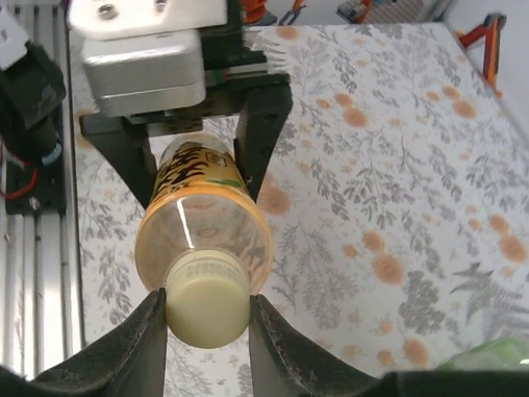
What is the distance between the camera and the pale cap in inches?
Approx. 5.4 inches.

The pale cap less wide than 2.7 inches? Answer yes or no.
Yes.

